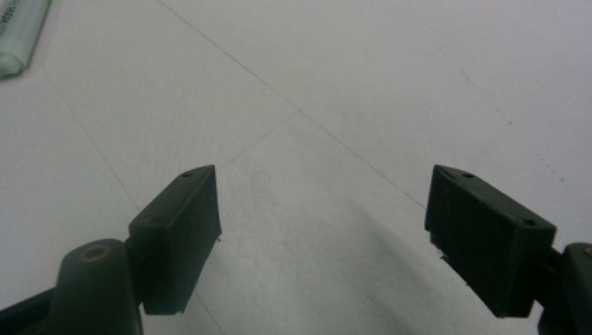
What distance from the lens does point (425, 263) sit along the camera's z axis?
0.121 meters

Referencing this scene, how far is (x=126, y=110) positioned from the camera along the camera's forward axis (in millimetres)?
170

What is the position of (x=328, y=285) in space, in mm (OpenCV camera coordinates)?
(13, 46, 118)

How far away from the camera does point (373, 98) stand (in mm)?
168

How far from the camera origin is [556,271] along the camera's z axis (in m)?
0.064

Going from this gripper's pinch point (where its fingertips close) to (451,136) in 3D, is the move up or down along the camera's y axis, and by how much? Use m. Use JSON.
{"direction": "up", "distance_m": 0.025}

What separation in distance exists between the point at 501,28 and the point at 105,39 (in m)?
0.265

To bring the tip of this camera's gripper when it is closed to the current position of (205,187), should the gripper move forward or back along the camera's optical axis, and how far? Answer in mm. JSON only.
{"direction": "back", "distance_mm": 26}

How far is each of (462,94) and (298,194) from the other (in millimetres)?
110

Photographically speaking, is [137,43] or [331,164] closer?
[331,164]

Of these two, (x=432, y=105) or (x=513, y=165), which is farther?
(x=432, y=105)

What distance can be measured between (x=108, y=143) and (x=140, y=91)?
3.8 cm

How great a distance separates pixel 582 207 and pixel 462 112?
0.066 meters

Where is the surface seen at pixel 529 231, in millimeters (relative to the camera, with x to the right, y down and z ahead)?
(51, 14, 65)

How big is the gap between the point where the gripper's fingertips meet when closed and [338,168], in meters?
0.036

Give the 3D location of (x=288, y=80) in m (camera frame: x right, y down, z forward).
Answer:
(-0.004, -0.052, 0.177)

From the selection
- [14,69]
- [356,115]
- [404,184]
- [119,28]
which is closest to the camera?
[404,184]

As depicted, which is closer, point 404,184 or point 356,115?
point 404,184

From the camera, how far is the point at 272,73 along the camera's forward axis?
0.181 metres

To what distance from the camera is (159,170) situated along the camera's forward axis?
14.8cm

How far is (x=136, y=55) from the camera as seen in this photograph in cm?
19.5

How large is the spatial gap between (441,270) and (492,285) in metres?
0.049

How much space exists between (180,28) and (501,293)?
0.739 ft

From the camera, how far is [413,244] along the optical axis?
0.125 metres

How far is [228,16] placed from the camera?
213mm

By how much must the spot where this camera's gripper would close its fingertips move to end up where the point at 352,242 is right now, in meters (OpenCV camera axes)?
(0.015, 0.023, 0.014)

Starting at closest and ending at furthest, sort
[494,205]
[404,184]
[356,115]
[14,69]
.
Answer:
[494,205] → [404,184] → [356,115] → [14,69]
